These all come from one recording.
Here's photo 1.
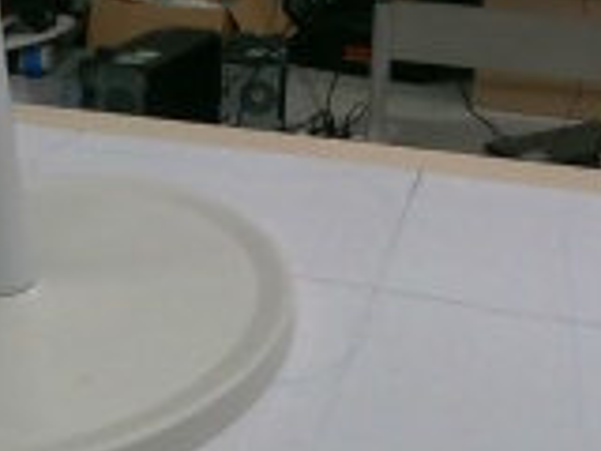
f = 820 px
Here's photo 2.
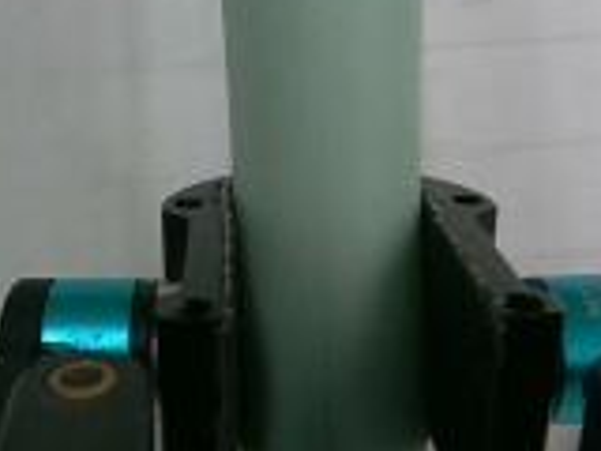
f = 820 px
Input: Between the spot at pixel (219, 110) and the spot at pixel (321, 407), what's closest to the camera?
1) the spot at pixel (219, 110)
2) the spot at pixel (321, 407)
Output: 2) the spot at pixel (321, 407)
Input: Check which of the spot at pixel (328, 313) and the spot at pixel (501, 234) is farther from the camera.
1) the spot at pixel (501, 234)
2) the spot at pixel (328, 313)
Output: 1) the spot at pixel (501, 234)
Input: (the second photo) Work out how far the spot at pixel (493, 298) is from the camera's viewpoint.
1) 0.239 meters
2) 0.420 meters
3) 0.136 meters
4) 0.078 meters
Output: 4) 0.078 meters
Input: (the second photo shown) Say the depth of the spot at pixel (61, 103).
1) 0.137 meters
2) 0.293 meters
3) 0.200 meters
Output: 1) 0.137 meters
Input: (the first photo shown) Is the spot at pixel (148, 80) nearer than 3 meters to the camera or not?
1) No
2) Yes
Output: 2) Yes
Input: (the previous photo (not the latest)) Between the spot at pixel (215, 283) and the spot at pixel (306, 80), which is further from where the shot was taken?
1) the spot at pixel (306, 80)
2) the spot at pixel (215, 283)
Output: 1) the spot at pixel (306, 80)
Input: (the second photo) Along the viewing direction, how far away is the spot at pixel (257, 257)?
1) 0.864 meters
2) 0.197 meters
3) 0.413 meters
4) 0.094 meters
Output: 4) 0.094 meters
